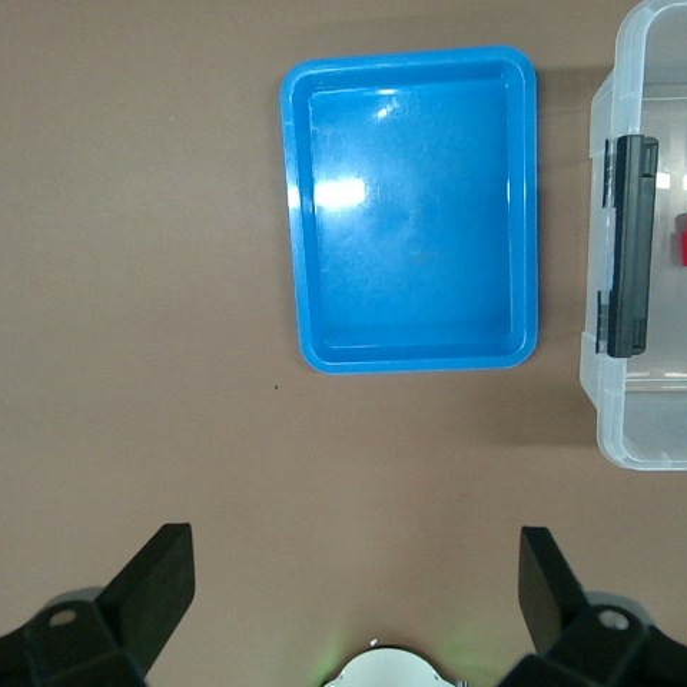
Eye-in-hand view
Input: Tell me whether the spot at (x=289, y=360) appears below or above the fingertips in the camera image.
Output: In the camera image, the spot at (x=289, y=360) is above the fingertips.
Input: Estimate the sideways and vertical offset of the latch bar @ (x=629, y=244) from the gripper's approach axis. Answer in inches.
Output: The gripper should go 7.9 inches right and 4.8 inches up.
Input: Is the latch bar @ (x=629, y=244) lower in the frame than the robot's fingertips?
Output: No.
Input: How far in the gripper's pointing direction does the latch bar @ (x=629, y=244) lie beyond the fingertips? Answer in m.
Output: 0.294 metres more.
